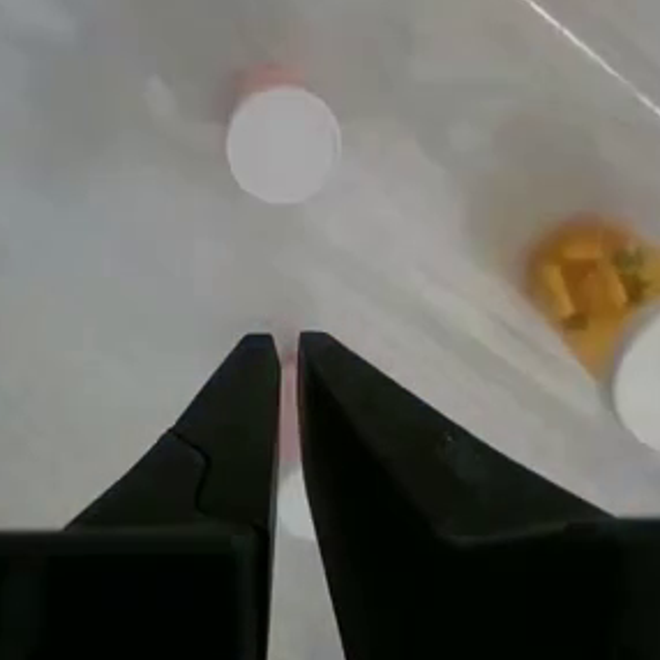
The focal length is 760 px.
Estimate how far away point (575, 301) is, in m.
0.227
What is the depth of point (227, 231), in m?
0.229
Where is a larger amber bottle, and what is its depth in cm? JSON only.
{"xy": [658, 335], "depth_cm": 17.2}
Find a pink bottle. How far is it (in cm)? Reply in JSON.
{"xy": [282, 139], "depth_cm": 16.1}
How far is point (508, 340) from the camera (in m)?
0.244
